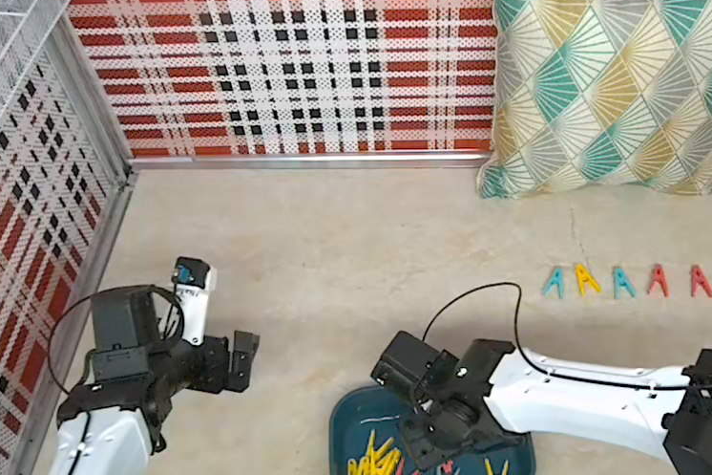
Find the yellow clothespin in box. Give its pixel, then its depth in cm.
(371, 471), 86.6 cm
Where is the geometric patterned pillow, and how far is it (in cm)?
(633, 82), 95.6 cm
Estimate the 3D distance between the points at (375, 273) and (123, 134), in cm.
53.8
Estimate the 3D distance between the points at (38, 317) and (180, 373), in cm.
43.3
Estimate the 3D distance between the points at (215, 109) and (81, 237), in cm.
30.8
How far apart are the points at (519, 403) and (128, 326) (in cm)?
37.1
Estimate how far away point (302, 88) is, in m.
1.190
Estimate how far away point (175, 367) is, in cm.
72.7
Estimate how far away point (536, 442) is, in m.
0.859
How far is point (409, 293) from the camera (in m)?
1.075
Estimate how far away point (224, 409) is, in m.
0.951
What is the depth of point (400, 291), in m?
1.071
